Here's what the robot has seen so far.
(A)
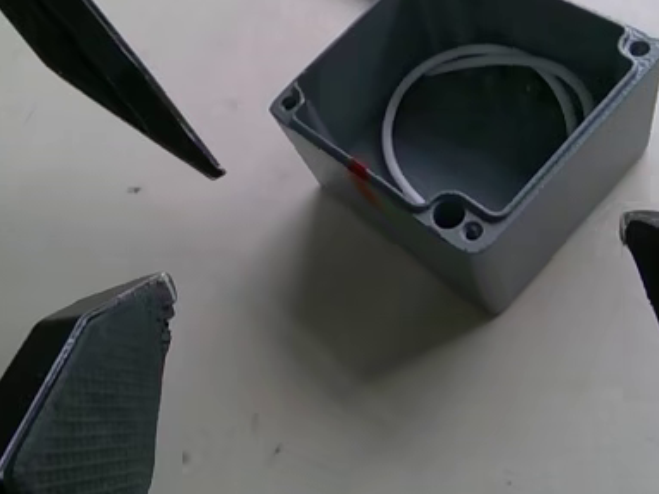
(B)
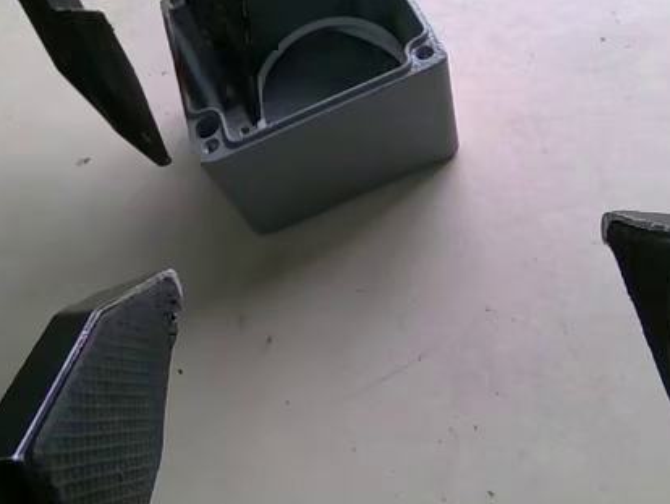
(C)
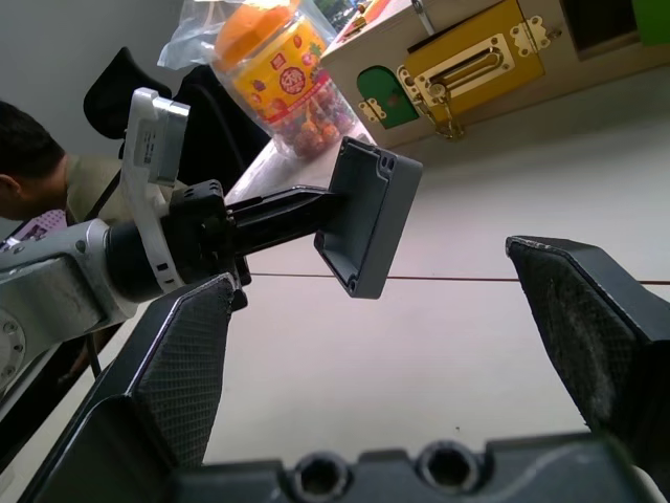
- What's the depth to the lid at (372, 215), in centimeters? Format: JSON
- {"answer_cm": 19}
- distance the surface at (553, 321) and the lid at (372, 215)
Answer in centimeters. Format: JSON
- {"answer_cm": 11}
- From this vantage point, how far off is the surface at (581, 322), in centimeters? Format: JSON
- {"answer_cm": 7}
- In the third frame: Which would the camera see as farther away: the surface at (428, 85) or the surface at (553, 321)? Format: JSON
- {"answer": "surface at (428, 85)"}
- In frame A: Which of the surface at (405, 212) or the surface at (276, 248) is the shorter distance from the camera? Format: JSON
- {"answer": "surface at (405, 212)"}
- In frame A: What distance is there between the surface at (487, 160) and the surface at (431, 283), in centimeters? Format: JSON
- {"answer_cm": 4}
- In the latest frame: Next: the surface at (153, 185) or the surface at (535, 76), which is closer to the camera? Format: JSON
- {"answer": "surface at (153, 185)"}
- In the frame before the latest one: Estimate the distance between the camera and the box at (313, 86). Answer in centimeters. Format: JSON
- {"answer_cm": 22}
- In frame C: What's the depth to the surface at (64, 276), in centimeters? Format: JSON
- {"answer_cm": 20}
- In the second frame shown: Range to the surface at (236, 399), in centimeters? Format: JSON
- {"answer_cm": 17}
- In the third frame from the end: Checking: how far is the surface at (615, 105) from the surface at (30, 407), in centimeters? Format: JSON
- {"answer_cm": 14}
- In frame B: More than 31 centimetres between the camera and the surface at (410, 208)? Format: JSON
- {"answer": false}
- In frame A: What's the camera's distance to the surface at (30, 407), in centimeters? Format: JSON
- {"answer_cm": 7}
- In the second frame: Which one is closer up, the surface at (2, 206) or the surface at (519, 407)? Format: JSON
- {"answer": "surface at (519, 407)"}
